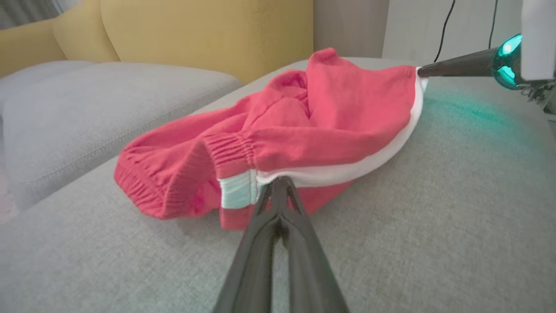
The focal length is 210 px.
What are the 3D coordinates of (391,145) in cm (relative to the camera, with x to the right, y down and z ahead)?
(9.2, -1.7, 17.3)

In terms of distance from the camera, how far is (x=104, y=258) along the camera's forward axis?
14.5cm

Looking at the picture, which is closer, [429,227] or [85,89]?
[429,227]

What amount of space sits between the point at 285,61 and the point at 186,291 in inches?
27.33

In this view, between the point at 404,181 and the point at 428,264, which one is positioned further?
the point at 404,181

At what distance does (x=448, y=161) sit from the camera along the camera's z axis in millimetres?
194

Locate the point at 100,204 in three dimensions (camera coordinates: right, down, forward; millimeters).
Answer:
(-164, 35, 192)

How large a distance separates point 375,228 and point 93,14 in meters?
1.685

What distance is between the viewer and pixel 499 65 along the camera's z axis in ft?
0.603

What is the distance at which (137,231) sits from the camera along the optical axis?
0.524 feet

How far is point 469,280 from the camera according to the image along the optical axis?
0.120 m

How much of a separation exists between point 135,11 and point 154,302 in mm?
1160

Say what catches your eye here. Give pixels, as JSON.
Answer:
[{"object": "elastic waistband", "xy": [230, 149]}]

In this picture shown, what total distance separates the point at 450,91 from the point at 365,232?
11.08 inches

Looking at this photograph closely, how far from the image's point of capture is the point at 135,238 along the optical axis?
0.155m

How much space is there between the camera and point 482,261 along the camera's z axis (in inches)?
4.99

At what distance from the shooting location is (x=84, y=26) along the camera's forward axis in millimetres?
1208
